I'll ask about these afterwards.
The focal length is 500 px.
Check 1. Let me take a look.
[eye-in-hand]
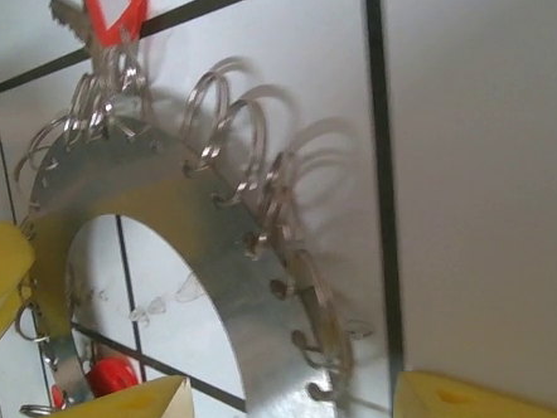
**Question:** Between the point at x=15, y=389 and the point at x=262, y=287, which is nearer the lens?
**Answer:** the point at x=262, y=287

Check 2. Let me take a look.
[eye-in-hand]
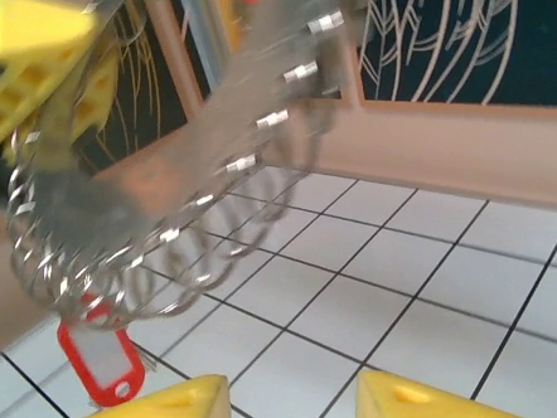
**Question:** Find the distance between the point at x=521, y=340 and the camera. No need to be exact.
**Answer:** around 438mm

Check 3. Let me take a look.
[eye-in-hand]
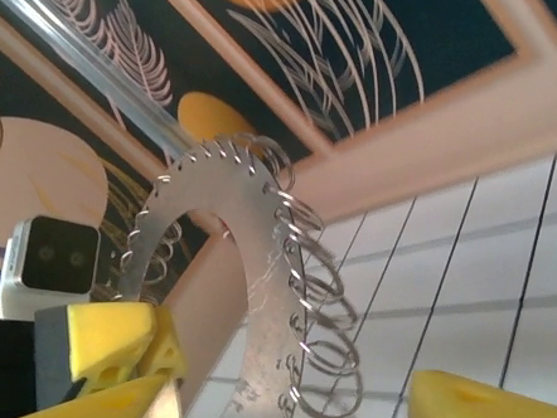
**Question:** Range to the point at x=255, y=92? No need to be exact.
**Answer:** around 763mm

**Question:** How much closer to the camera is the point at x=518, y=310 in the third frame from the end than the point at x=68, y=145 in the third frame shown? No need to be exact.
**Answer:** 763mm

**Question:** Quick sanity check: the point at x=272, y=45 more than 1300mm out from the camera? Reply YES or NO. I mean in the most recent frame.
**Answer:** NO

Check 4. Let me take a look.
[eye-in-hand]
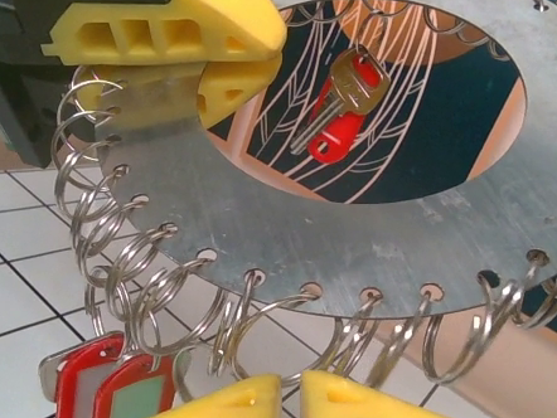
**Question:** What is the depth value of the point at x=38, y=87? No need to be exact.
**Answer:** around 151mm

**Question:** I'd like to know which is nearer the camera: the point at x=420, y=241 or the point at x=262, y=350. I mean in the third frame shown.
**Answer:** the point at x=262, y=350

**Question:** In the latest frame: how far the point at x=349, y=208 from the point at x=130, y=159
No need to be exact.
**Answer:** around 55mm

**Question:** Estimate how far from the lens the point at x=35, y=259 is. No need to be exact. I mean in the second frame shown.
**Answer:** around 148mm

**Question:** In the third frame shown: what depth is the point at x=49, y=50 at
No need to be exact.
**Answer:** around 854mm

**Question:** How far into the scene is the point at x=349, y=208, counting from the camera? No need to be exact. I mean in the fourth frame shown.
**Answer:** around 108mm

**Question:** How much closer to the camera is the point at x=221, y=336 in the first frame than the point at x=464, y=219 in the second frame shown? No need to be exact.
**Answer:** 481mm

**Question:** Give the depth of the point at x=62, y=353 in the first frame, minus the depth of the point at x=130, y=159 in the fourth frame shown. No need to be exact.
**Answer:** 83mm

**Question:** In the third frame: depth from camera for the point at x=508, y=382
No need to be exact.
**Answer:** around 395mm

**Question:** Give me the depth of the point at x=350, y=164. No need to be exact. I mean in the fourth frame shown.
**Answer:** around 653mm

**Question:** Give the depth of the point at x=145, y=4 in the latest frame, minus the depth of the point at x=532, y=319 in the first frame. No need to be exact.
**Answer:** 53mm

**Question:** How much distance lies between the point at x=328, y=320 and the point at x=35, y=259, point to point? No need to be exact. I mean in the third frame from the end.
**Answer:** around 407mm

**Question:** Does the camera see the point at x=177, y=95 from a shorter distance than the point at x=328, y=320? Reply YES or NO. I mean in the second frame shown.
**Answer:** NO

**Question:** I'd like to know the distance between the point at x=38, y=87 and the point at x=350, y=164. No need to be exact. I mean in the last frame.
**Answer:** around 530mm

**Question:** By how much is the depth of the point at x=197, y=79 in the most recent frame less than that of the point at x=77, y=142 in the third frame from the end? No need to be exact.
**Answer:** 60mm

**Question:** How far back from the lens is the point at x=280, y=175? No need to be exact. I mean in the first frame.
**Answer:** around 105mm

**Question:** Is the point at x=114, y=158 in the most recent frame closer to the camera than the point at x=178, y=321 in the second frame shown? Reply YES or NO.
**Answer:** YES

